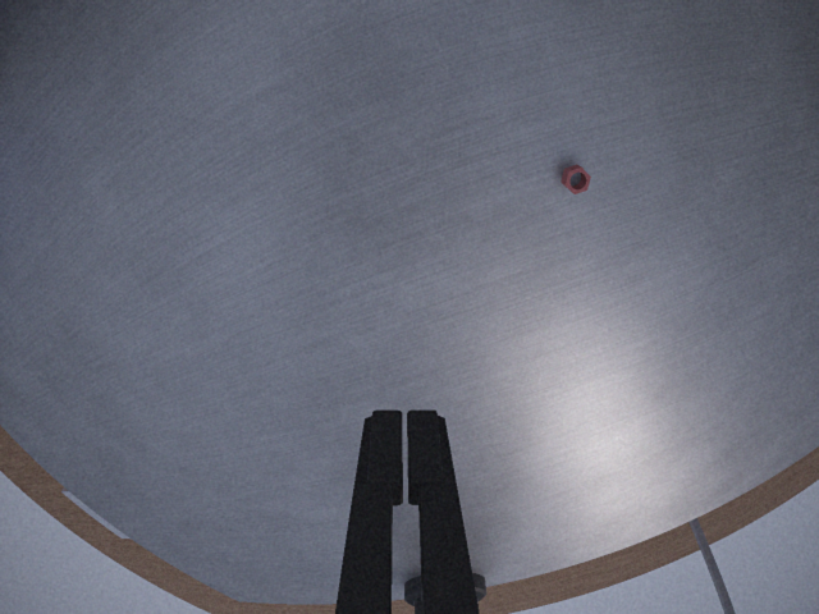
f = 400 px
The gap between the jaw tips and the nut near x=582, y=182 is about 11 cm.
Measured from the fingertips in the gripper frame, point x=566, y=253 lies 7 cm to the right, 1 cm up and 8 cm forward.
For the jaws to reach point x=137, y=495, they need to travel 24 cm to the left, 22 cm down and 9 cm forward.
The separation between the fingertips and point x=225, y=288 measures 11 cm.
